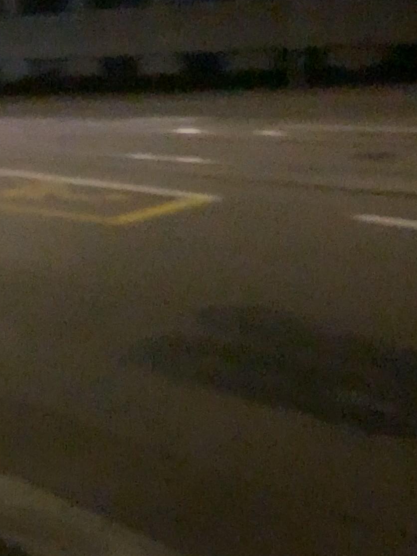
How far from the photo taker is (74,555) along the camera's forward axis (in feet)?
8.47

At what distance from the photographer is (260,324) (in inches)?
181

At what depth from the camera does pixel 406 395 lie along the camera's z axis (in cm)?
373

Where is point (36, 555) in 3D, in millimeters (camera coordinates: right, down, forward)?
(-555, 897, 2575)

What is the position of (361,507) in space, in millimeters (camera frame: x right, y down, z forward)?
(552, 830, 2958)

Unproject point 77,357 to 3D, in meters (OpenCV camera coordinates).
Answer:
(-0.73, 0.45, 4.48)

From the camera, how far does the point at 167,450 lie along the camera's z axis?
135 inches

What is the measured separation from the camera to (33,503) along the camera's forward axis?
290cm

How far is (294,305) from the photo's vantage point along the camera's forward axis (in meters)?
4.75

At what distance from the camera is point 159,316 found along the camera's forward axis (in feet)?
15.7

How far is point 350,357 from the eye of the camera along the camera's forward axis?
13.6 feet

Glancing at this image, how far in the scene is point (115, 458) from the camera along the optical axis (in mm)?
3404
